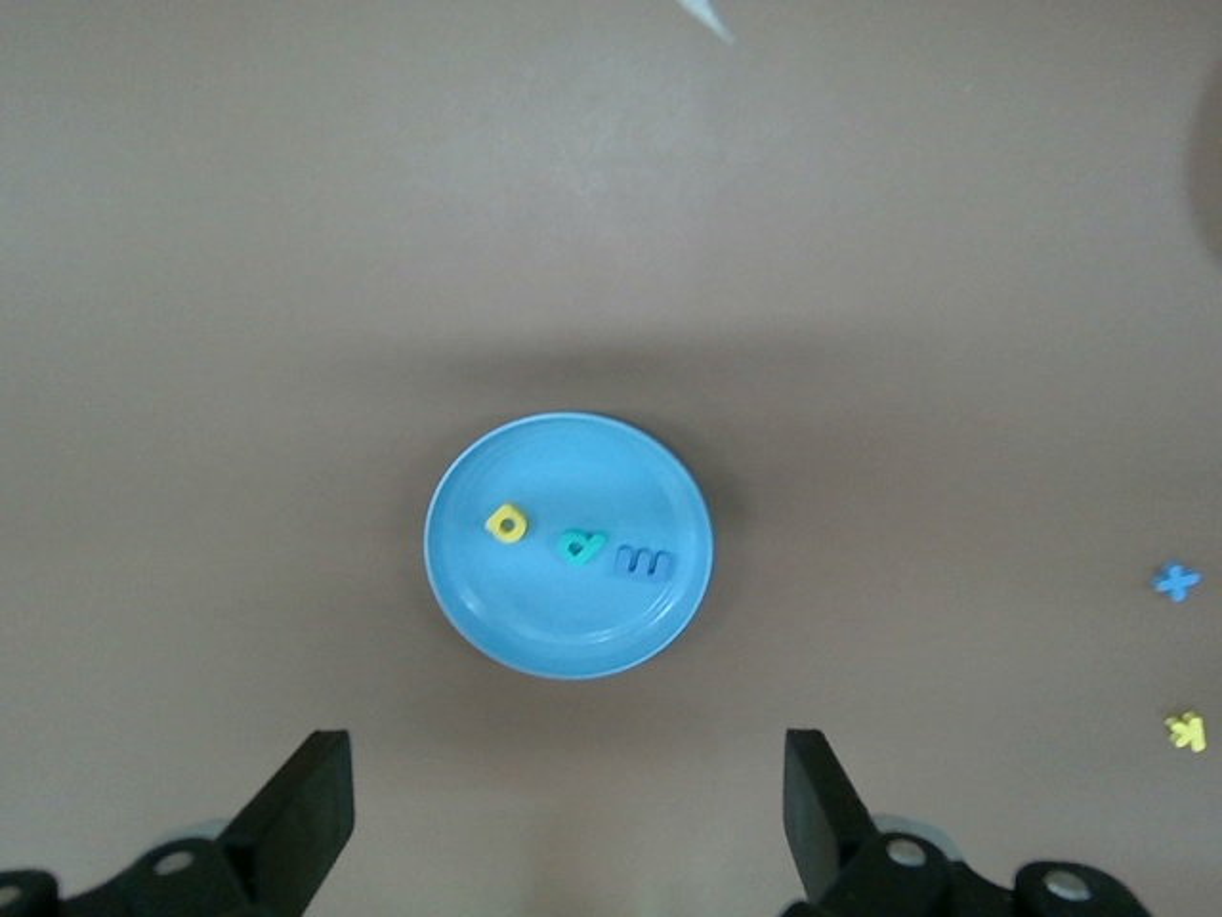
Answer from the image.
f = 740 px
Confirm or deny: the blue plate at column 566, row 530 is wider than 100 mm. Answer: yes
